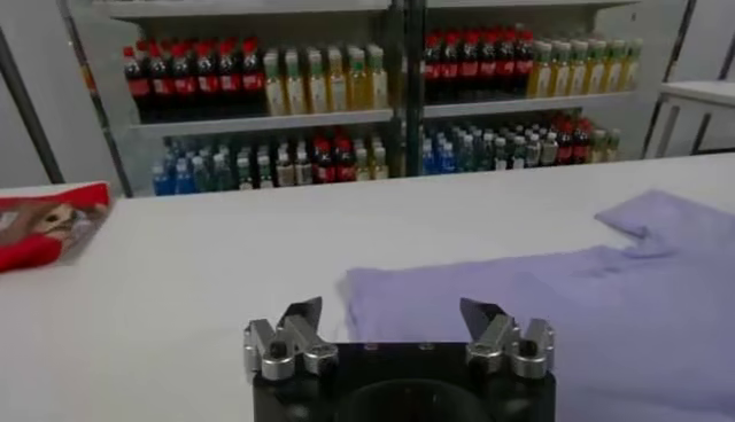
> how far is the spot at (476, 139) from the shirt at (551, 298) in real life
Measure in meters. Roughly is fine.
~1.26 m
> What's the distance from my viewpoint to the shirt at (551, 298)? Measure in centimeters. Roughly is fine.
~37 cm
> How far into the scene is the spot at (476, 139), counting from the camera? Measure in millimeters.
~1532 mm
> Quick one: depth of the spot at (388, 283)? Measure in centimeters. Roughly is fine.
~40 cm
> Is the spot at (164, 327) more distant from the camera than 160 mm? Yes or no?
yes
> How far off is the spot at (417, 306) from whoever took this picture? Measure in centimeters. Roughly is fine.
~37 cm
